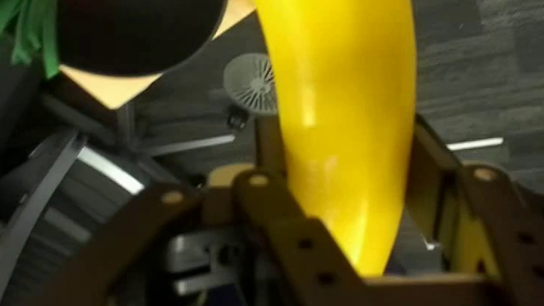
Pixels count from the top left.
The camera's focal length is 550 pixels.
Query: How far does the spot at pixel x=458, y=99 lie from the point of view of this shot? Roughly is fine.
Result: 148 cm.
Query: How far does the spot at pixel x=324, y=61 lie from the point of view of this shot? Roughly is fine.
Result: 13 cm.
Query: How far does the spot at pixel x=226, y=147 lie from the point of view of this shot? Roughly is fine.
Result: 156 cm.
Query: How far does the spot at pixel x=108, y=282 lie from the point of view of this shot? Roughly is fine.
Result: 9 cm.
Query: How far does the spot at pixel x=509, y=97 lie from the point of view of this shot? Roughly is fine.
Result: 144 cm.
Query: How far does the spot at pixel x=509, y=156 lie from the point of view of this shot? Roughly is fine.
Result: 156 cm.
